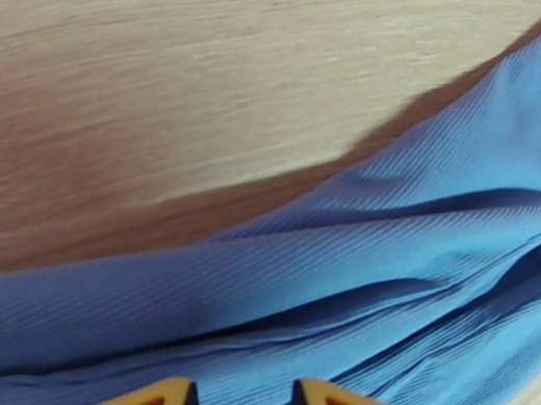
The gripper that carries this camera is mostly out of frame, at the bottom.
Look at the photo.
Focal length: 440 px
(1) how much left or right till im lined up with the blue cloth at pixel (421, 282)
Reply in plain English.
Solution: Should be 6 centimeters right.
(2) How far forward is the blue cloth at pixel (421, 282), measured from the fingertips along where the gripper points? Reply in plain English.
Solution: Still 5 centimeters.
